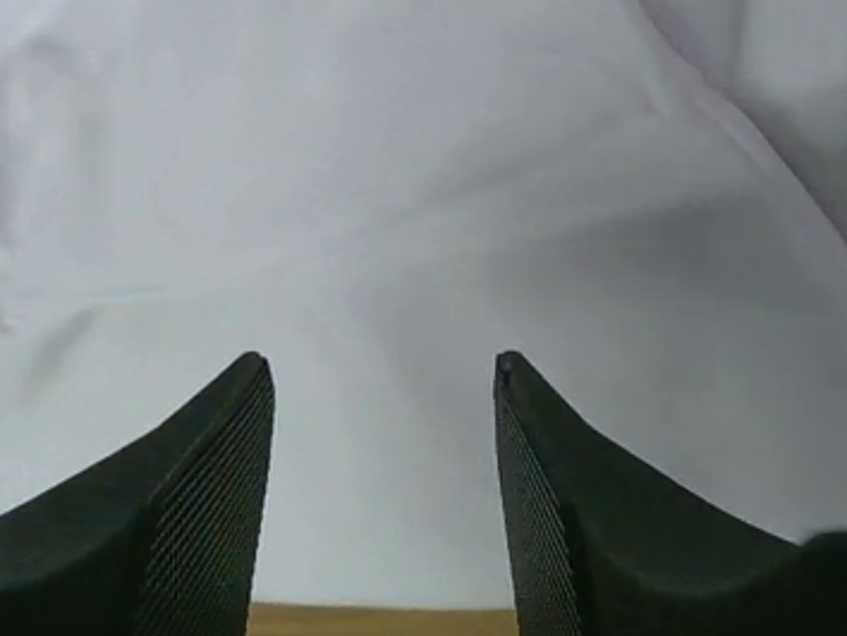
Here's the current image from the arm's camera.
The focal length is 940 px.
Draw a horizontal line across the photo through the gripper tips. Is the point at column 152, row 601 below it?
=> Yes.
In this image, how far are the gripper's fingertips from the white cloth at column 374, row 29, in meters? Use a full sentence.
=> Measured at the fingertips, my distance to the white cloth at column 374, row 29 is 0.079 meters.
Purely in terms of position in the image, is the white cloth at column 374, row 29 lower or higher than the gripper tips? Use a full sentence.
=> In the image, the white cloth at column 374, row 29 appears higher than the gripper tips.
